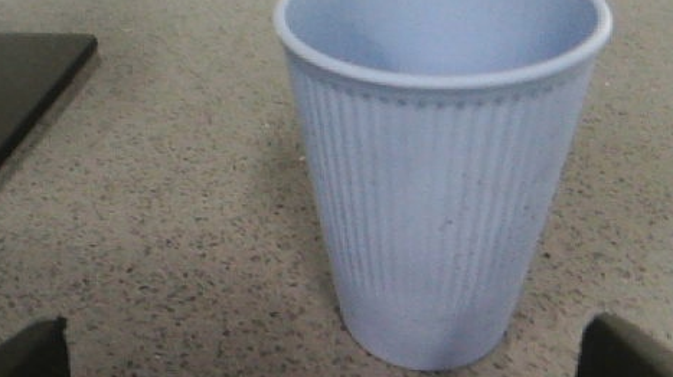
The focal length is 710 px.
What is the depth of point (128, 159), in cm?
32.3
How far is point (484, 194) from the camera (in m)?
0.160
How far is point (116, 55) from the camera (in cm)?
41.1
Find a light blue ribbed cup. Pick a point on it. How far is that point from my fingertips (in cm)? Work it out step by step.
Where the fingertips would meet: pixel (342, 370), depth ≈ 11.7 cm
Light blue ribbed cup: pixel (438, 64), depth ≈ 21.7 cm
Forward = object depth − fingertip depth = 21.7 − 11.7 = 10.0 cm
Right of the fingertips ≈ 3.2 cm
Down from the fingertips ≈ -6.6 cm
Total distance = √(forward² + right² + down²) = √(10.0² + 3.2² + (-6.6)²) = 12.4 cm
